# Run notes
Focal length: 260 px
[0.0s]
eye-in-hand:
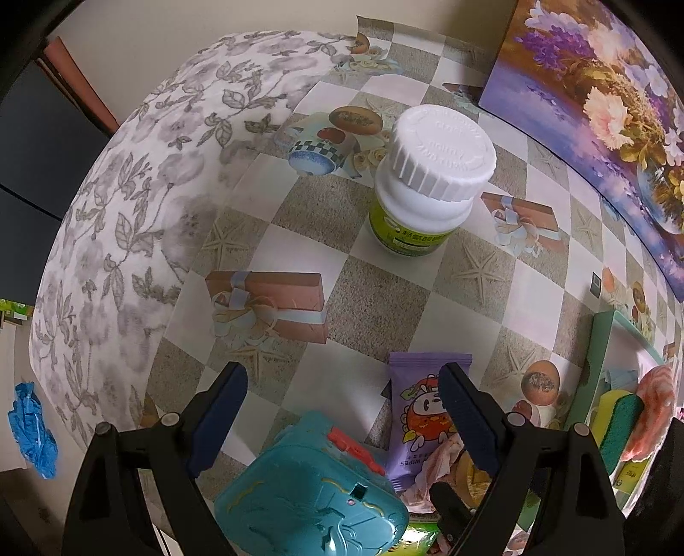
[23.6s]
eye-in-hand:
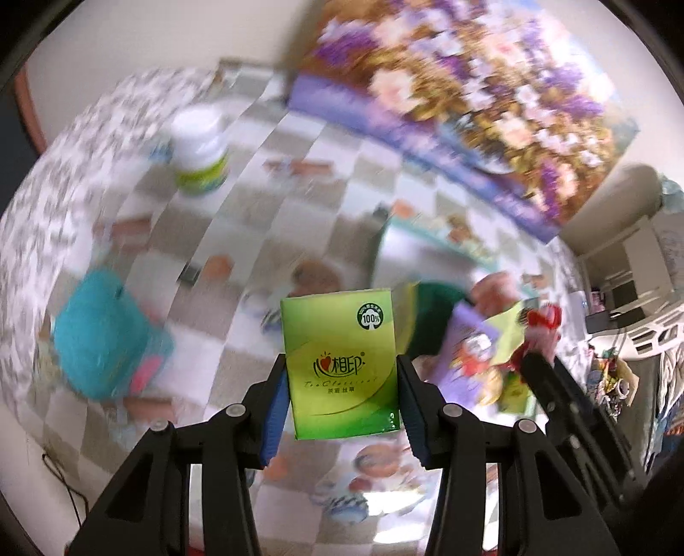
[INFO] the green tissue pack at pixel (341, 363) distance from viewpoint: 0.103m
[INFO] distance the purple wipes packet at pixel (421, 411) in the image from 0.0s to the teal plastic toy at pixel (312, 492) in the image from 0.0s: 0.093m
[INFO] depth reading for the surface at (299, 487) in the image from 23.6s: 0.199m
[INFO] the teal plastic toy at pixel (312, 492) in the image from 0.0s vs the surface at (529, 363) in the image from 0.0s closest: the teal plastic toy at pixel (312, 492) in the image from 0.0s
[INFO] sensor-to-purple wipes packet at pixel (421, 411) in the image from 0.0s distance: 0.152m
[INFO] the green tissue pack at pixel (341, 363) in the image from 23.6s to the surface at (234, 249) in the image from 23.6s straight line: 0.202m
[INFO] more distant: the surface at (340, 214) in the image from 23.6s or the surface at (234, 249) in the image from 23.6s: the surface at (340, 214) in the image from 23.6s
